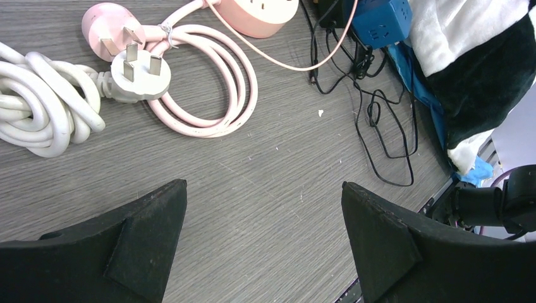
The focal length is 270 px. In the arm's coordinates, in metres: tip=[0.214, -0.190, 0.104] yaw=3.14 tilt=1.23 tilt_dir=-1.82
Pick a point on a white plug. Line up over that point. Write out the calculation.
White plug: pixel (140, 71)
Going straight down, the gripper lands at: (200, 200)
Offset right in the image ≈ -0.063 m
Offset up in the image ≈ 0.072 m
Image right, in the arm's axes = (cos(yaw), sin(yaw)) = (cos(3.14), sin(3.14)) = (-1.000, 0.002)
Image up, in the arm's axes = (-sin(yaw), cos(yaw)) = (-0.002, -1.000)
Move = offset right × image right + offset up × image up = -0.063 × (-1.000, 0.002) + 0.072 × (-0.002, -1.000) = (0.063, -0.072) m
New position = tip + move = (0.214, -0.190) + (0.063, -0.072) = (0.277, -0.262) m
Length of the move = √(0.063² + (-0.072)²) = 0.096 m
Lined up to begin with (within 0.02 m)? 0.096 ≥ 0.02, so no
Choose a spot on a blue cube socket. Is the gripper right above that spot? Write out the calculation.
Blue cube socket: pixel (382, 16)
Going straight down, the gripper lands at: (200, 200)
Offset right in the image ≈ 0.203 m
Offset up in the image ≈ 0.241 m
Image right, in the arm's axes = (cos(yaw), sin(yaw)) = (cos(3.14), sin(3.14)) = (-1.000, 0.002)
Image up, in the arm's axes = (-sin(yaw), cos(yaw)) = (-0.002, -1.000)
Move = offset right × image right + offset up × image up = 0.203 × (-1.000, 0.002) + 0.241 × (-0.002, -1.000) = (-0.203, -0.241) m
New position = tip + move = (0.214, -0.190) + (-0.203, -0.241) = (0.011, -0.431) m
Length of the move = √((-0.203)² + (-0.241)²) = 0.315 m
Lined up (within 0.02 m)? 0.315 ≥ 0.02, so no
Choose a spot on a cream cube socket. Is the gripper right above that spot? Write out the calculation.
Cream cube socket: pixel (257, 17)
Going straight down, the gripper lands at: (200, 200)
Offset right in the image ≈ 0.029 m
Offset up in the image ≈ 0.168 m
Image right, in the arm's axes = (cos(yaw), sin(yaw)) = (cos(3.14), sin(3.14)) = (-1.000, 0.002)
Image up, in the arm's axes = (-sin(yaw), cos(yaw)) = (-0.002, -1.000)
Move = offset right × image right + offset up × image up = 0.029 × (-1.000, 0.002) + 0.168 × (-0.002, -1.000) = (-0.029, -0.168) m
New position = tip + move = (0.214, -0.190) + (-0.029, -0.168) = (0.185, -0.358) m
Length of the move = √((-0.029)² + (-0.168)²) = 0.170 m
Lined up (within 0.02 m)? 0.170 ≥ 0.02, so no
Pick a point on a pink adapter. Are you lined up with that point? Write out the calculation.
Pink adapter: pixel (112, 28)
Going straight down, the gripper lands at: (200, 200)
Offset right in the image ≈ -0.081 m
Offset up in the image ≈ 0.104 m
Image right, in the arm's axes = (cos(yaw), sin(yaw)) = (cos(3.14), sin(3.14)) = (-1.000, 0.002)
Image up, in the arm's axes = (-sin(yaw), cos(yaw)) = (-0.002, -1.000)
Move = offset right × image right + offset up × image up = -0.081 × (-1.000, 0.002) + 0.104 × (-0.002, -1.000) = (0.081, -0.104) m
New position = tip + move = (0.214, -0.190) + (0.081, -0.104) = (0.295, -0.294) m
Length of the move = √(0.081² + (-0.104)²) = 0.132 m
Lined up (within 0.02 m)? 0.132 ≥ 0.02, so no
